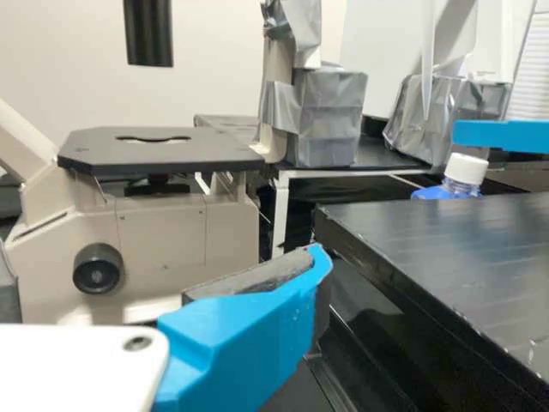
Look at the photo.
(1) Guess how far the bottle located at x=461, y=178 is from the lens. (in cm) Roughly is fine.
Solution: About 42 centimeters.
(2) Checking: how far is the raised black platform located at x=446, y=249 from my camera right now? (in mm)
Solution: About 268 millimeters.
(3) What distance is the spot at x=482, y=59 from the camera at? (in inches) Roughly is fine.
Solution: About 20 inches.
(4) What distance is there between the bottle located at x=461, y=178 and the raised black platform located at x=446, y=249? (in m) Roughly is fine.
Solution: About 0.19 meters.
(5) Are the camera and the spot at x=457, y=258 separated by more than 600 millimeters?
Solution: No.
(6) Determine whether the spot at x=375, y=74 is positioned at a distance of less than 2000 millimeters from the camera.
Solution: Yes.
